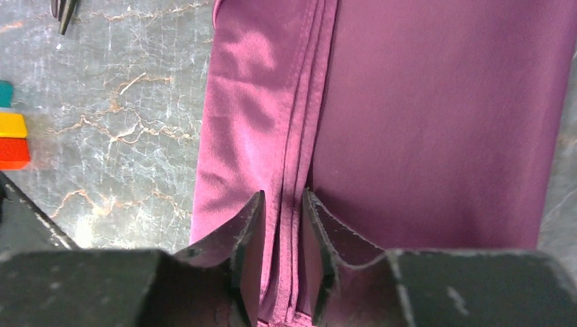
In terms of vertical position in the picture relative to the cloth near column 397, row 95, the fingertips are further down.
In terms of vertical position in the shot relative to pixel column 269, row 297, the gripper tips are further up.
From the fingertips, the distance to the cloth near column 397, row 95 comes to 0.07 m.
